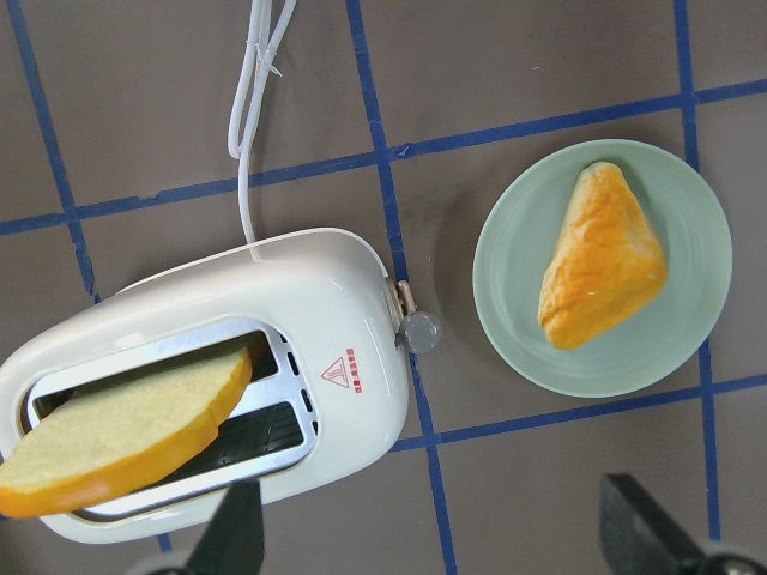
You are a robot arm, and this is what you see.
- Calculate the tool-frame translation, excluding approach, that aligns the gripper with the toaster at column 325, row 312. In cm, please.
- Left: 4.4 centimetres, up: 3.4 centimetres.
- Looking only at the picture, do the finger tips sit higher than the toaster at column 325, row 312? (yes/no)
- No.
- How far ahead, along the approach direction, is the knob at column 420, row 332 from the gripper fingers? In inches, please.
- 6.1 inches.
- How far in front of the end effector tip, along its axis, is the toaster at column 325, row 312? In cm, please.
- 12.7 centimetres.
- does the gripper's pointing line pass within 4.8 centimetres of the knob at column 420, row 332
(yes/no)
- Yes.
